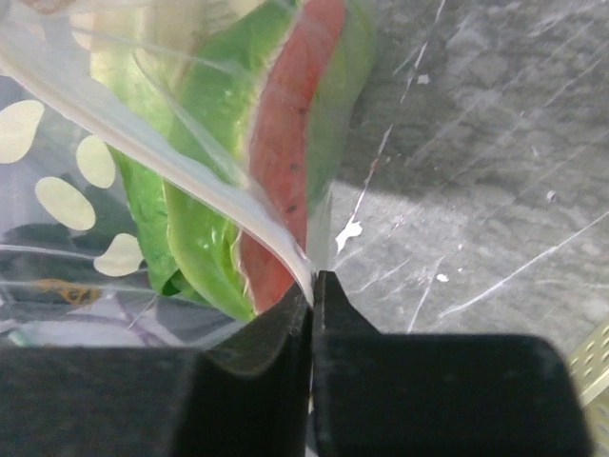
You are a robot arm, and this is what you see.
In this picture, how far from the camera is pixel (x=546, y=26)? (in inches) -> roughly 8.9 in
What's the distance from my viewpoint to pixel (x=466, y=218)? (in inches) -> roughly 11.1 in
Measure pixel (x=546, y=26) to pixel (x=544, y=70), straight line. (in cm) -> roughly 2.4 cm
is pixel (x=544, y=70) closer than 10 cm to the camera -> no
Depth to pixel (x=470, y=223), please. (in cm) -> roughly 28.0 cm
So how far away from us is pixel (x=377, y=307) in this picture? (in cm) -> roughly 34.4 cm
